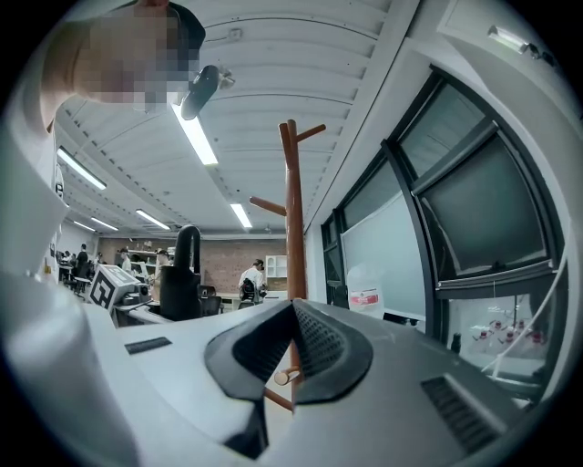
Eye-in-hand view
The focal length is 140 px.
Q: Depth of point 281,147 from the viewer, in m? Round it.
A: ~1.7 metres
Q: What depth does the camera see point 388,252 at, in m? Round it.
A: ~1.4 metres
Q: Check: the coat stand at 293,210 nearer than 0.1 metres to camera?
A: no
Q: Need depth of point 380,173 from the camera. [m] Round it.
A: ~1.6 metres
